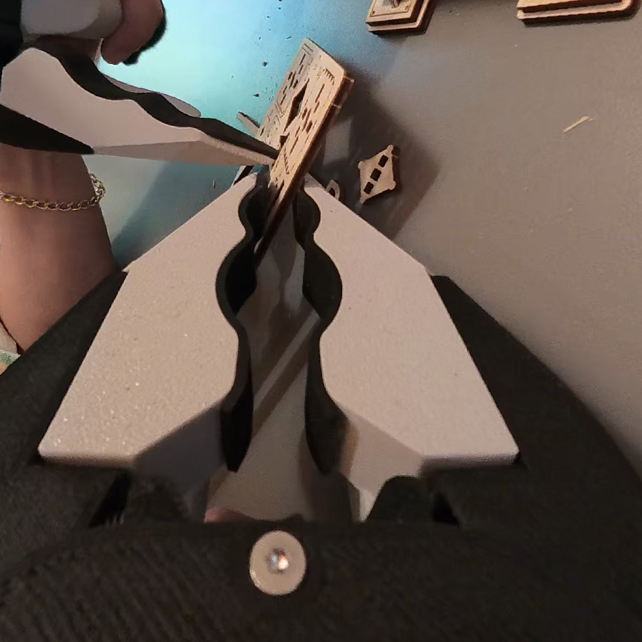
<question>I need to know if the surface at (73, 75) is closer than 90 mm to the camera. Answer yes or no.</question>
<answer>No</answer>
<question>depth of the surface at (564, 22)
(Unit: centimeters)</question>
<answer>10.4 cm</answer>
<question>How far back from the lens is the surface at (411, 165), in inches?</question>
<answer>5.3 in</answer>
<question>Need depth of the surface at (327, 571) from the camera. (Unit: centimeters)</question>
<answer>5.6 cm</answer>
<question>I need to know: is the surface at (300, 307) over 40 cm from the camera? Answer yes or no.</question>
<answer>No</answer>
